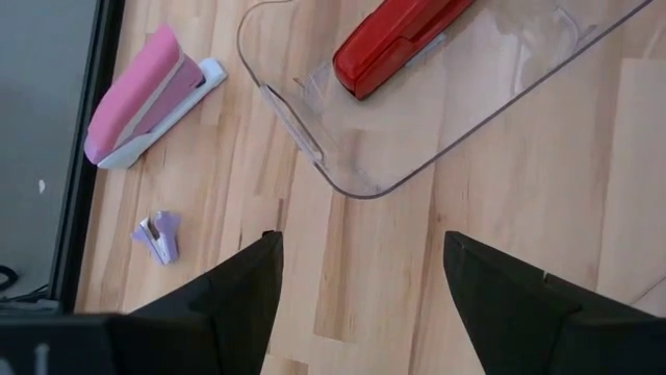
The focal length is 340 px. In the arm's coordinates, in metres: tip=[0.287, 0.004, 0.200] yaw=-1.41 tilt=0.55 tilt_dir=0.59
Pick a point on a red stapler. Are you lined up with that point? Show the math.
Red stapler: at (406, 22)
Going straight down, the gripper lands at: (403, 243)
Error right in the image ≈ 0.011 m
Error up in the image ≈ 0.176 m
Image right, in the arm's axes = (cos(yaw), sin(yaw)) = (cos(-1.41), sin(-1.41)) = (0.160, -0.987)
Image up, in the arm's axes = (-sin(yaw), cos(yaw)) = (0.987, 0.160)
Move = error right × image right + error up × image up = 0.011 × (0.160, -0.987) + 0.176 × (0.987, 0.160) = (0.175, 0.017) m
Target = tip + move = (0.287, 0.004) + (0.175, 0.017) = (0.462, 0.021) m
Distance to move = √(0.175² + 0.017²) = 0.176 m
Lined up (within 0.02 m)? 0.176 ≥ 0.02, so no
